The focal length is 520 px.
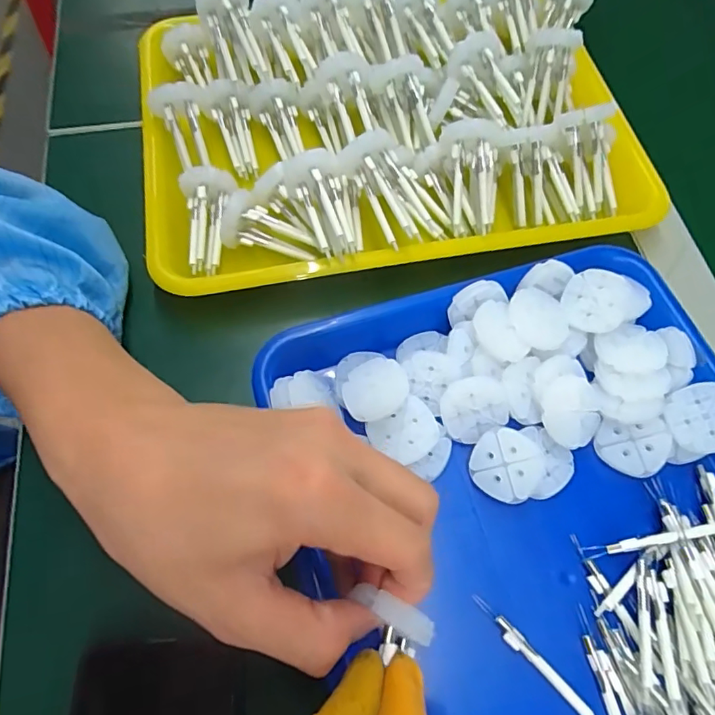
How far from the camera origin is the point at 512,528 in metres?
0.27

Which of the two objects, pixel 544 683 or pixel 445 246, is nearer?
pixel 544 683

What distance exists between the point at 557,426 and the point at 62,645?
263mm

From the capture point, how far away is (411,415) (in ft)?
0.89

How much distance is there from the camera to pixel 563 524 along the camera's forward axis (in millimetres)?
265

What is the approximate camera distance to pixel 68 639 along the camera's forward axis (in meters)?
0.24

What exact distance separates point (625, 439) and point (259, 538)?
0.21 metres

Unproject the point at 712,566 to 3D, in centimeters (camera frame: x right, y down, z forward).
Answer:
(16.6, 9.8, 24.3)

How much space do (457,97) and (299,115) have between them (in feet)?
0.37

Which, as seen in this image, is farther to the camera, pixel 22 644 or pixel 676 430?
pixel 676 430

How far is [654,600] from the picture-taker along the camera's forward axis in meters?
0.24

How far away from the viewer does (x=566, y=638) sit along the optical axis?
9.68 inches

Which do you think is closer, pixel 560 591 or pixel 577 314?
pixel 560 591

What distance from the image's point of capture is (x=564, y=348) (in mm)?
281

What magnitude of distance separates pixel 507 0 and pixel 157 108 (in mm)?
259

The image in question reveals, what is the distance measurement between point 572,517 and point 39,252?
0.30 metres

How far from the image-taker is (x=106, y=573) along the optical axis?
0.832 ft

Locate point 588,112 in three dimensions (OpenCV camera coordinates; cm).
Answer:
(13.8, -14.7, 31.0)

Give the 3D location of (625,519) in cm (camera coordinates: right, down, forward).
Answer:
(13.9, 8.4, 26.8)

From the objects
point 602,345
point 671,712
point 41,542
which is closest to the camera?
point 671,712

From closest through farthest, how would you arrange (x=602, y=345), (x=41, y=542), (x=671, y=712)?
1. (x=671, y=712)
2. (x=41, y=542)
3. (x=602, y=345)

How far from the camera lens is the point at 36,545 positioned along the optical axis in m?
0.25

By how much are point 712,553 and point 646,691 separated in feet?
0.23
